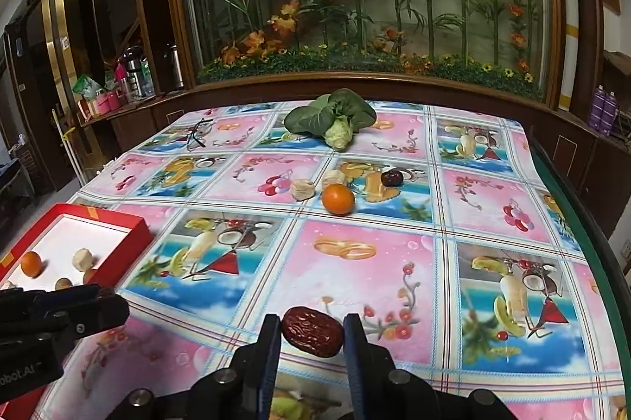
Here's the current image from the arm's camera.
Operator: To pick up the small orange located at (x=337, y=197), how wide is it across? Round it.
Robot: 3cm
Operator: Distance of the green vegetable located at (x=340, y=114) relative to the small orange located at (x=337, y=197)?
A. 18cm
B. 12cm
C. 8cm
D. 5cm
Robot: A
